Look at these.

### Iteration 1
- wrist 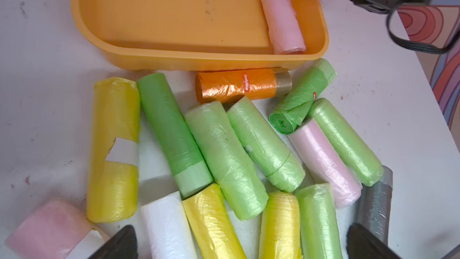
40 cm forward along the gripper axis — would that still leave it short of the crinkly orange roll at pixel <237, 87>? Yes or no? no
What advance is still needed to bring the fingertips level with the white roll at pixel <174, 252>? about 7.8 cm

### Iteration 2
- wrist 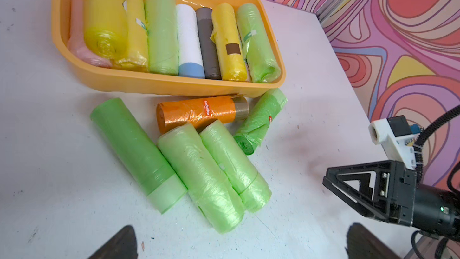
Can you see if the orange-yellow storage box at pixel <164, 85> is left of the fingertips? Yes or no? yes
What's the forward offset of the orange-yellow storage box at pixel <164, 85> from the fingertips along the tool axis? about 21.6 cm
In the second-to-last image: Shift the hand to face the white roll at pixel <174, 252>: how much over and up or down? left by 6.9 cm and down by 13.3 cm
